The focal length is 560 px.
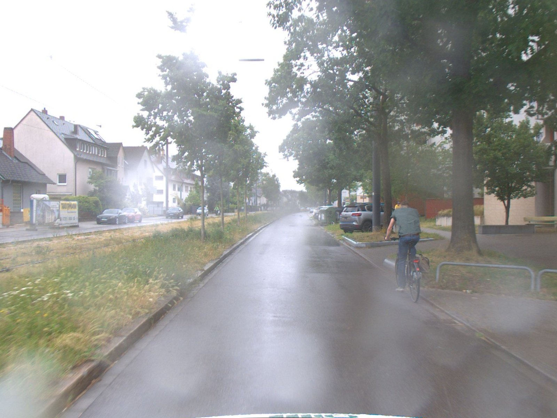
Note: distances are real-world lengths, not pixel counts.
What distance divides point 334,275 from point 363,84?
9.26 meters

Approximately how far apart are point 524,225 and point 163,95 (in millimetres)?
18176

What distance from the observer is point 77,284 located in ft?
25.9

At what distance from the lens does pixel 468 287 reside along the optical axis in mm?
10718

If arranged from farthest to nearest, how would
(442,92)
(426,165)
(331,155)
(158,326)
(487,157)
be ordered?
(426,165)
(331,155)
(487,157)
(442,92)
(158,326)

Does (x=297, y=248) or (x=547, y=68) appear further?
(x=297, y=248)

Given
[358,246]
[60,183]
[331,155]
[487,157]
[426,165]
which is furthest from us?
[60,183]

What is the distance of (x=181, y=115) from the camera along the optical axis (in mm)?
18092

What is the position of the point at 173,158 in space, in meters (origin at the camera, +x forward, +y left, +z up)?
(19.28, 3.59, 1.64)

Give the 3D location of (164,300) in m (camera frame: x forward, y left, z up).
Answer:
(8.44, 1.71, -1.30)

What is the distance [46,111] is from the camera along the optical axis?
225 ft

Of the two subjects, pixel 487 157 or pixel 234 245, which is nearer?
pixel 234 245

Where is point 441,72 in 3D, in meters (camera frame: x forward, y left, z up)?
(12.28, -3.58, 2.86)

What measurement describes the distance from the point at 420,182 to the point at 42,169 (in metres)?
42.2

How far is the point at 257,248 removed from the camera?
20.4 metres

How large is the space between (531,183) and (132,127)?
20410mm

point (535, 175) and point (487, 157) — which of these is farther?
point (535, 175)

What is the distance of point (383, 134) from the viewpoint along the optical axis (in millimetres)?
23771

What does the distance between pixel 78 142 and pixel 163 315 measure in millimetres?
63639

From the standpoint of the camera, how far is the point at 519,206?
33.1 metres

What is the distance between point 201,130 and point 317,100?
6.72m

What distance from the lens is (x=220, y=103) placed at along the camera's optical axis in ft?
59.0

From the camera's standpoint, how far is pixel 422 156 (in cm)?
4802
